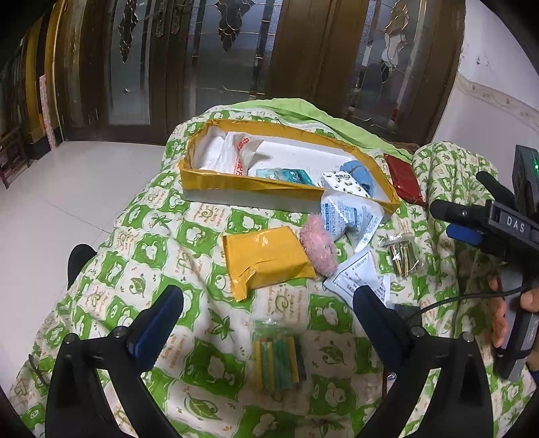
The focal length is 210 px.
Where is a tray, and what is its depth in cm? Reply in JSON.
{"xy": [235, 183], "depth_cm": 21.7}
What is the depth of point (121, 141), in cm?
128.8
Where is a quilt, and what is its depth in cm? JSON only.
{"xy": [141, 236], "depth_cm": 19.7}
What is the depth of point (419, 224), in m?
0.296
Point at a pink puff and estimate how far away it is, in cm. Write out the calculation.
Location: (318, 244)
Edges: (306, 221), (332, 274)
Size in pixels = √((332 - 306)² + (274 - 221)²) = 59 px
True size ≈ 5.5 cm
Distance = focal length × true size / size in pixels = 210 × 5.5 / 59 = 19.6 cm
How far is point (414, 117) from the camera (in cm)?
84.1
